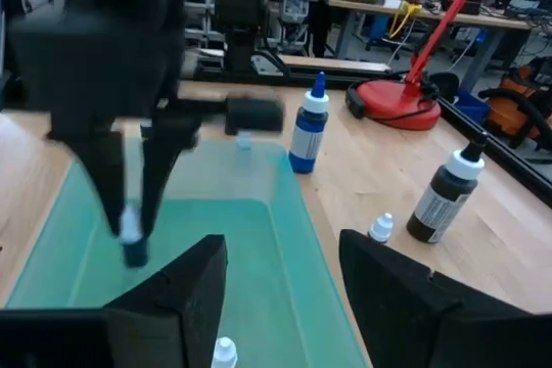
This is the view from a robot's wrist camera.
Q1. Compared with the jaws, is the blue bottle seen at [309, 129] on the left or the right?
A1. right

Q2. Compared with the jaws, is the dark bottle seen at [445, 194] on the left or the right?
A2. right

Q3. Moving forward 20 in along where it's aimed, does the hand stay short of the blue bottle seen at [309, 129]?
A3. no

Q4. How far forward is the dark bottle seen at [445, 194], measured from the fingertips along where the gripper points? Roughly is fine.
A4. 7 in

